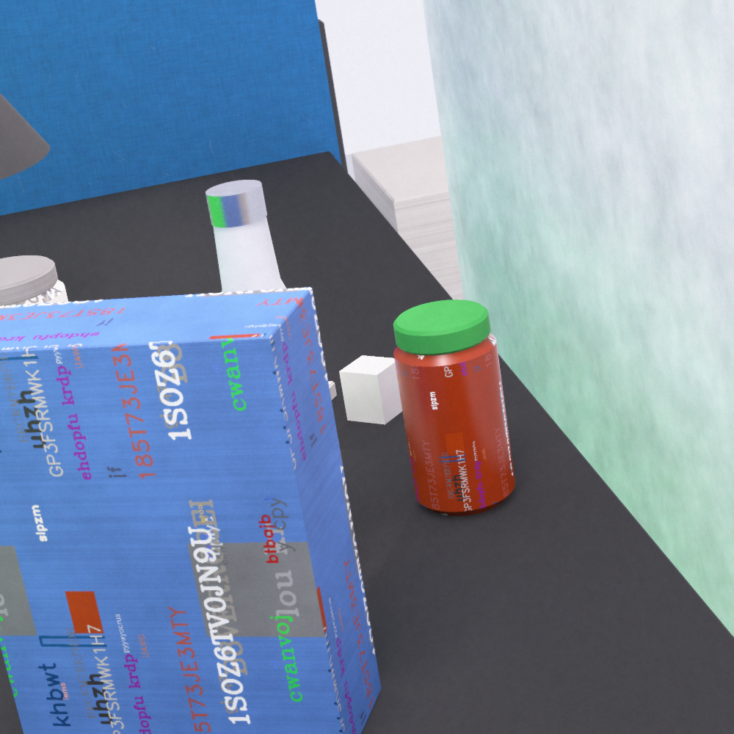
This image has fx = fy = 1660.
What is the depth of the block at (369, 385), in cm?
117.2
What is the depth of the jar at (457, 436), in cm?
98.7
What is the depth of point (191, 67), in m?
1.86
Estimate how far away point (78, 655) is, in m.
0.79
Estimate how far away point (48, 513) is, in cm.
76.4
